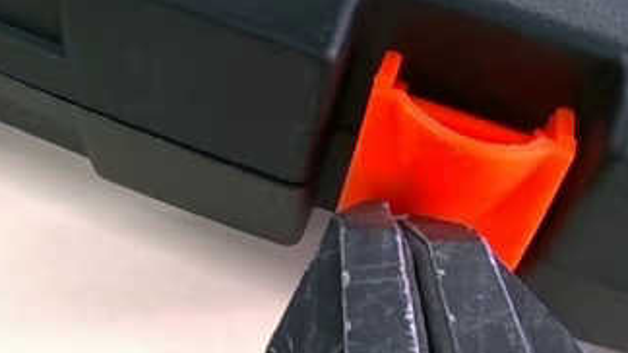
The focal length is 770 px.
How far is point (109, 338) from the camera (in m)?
0.137
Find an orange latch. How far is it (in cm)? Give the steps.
Position in the image: (466, 161)
Endpoints: (359, 129), (556, 194)
Span in pixels = √((556 − 359)² + (194 − 129)²) = 207 px
Physical span ≈ 2.8 cm
Depth = focal length × physical span / span in pixels = 770 × 2.8 / 207 = 10.4 cm
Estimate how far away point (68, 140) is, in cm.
14.8
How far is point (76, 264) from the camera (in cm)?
14.4
